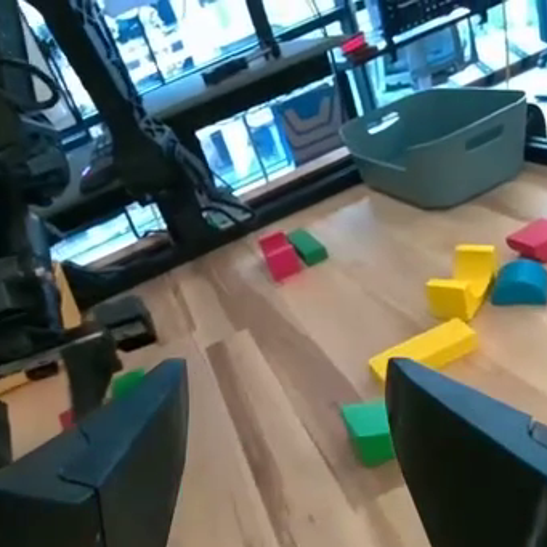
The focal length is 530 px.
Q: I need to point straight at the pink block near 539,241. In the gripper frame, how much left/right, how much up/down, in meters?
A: 0.216 m right, 0.050 m down
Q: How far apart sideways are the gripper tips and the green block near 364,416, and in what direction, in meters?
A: 0.060 m right
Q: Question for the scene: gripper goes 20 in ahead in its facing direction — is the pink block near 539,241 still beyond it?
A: No
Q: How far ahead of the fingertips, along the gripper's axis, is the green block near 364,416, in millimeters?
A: 168 mm
